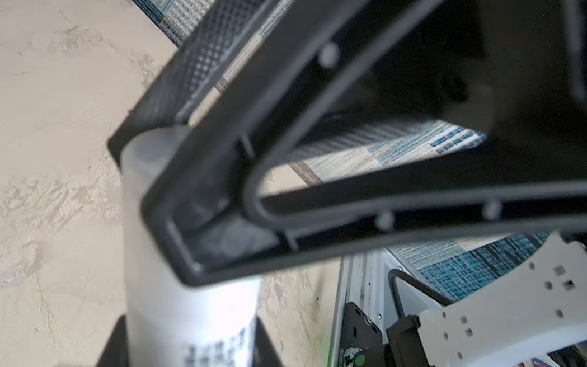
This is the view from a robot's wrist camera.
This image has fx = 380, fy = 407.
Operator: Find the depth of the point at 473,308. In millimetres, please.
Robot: 424
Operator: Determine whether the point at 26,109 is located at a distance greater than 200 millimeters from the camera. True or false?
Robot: true
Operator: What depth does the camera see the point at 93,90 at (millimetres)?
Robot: 445
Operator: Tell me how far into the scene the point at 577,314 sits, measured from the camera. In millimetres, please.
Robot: 352
